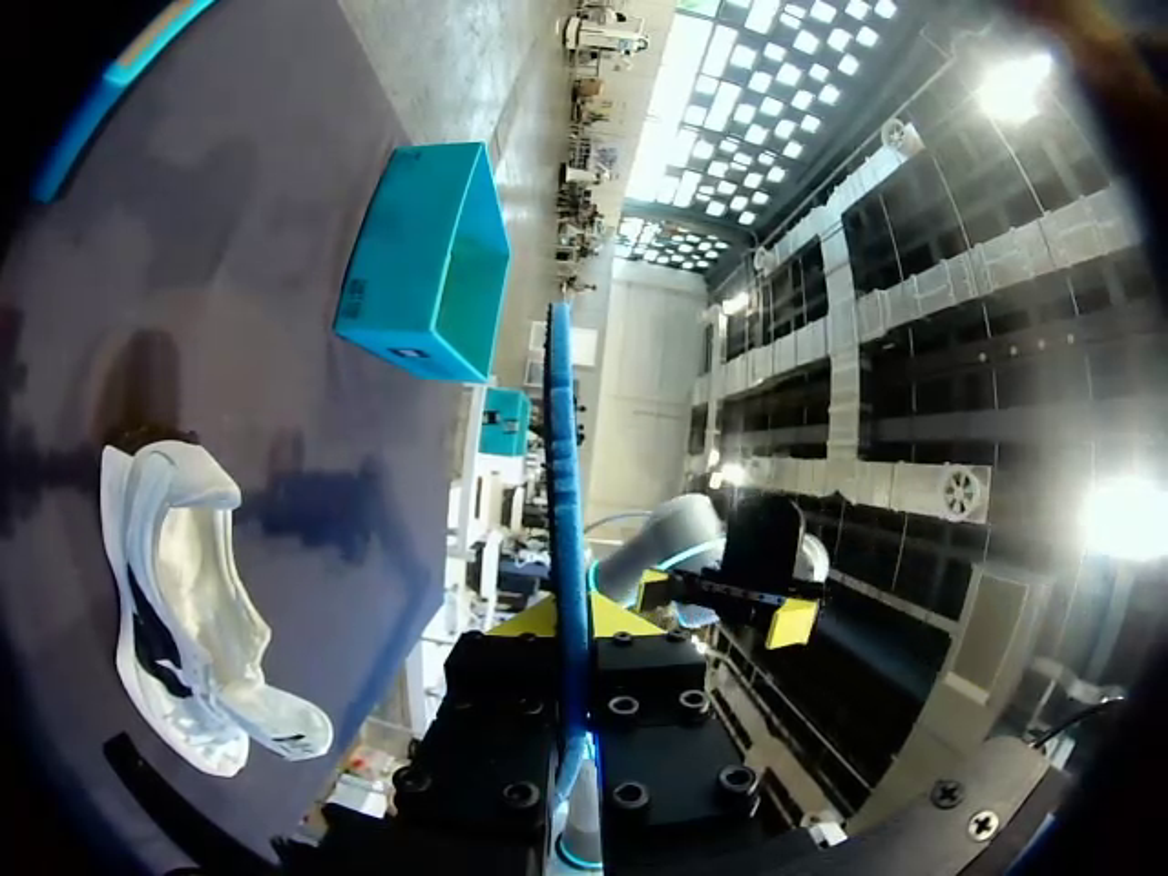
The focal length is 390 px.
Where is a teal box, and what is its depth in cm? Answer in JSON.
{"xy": [508, 406], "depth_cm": 161.5}
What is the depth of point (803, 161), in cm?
439.7
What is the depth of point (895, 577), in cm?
317.9
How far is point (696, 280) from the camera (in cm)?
764.7
